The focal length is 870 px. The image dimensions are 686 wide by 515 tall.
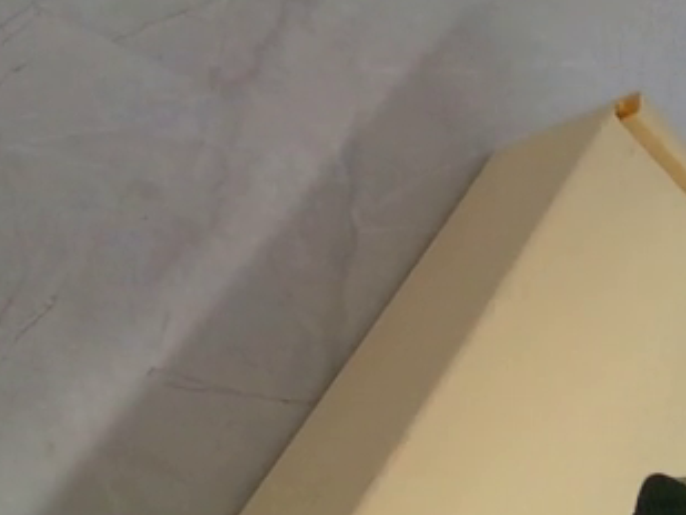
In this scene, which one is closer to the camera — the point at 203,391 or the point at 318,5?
the point at 203,391

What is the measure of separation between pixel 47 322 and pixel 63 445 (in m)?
0.023

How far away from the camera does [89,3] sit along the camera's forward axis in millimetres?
171

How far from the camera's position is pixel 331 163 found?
0.639 ft

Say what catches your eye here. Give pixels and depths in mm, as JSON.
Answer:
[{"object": "box", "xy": [569, 460], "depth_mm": 161}]

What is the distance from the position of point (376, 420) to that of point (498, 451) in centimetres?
2.1

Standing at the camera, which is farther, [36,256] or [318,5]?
[318,5]

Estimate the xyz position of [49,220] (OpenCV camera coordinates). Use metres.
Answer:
(-0.056, -0.007, 0.161)

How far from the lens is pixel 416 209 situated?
20.4cm

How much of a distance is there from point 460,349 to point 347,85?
7.3 centimetres

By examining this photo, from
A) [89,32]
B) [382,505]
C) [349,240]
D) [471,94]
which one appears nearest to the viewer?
[382,505]

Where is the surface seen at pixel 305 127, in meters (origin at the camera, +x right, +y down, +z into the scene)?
(-0.008, -0.029, 0.192)

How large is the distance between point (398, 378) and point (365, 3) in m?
0.091

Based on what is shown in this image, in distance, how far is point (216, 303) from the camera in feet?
0.579

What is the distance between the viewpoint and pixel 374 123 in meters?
0.202

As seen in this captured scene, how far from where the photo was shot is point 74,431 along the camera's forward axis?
6.26 inches

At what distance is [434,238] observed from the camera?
8.09 inches

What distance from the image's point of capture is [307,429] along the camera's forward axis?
0.589 feet
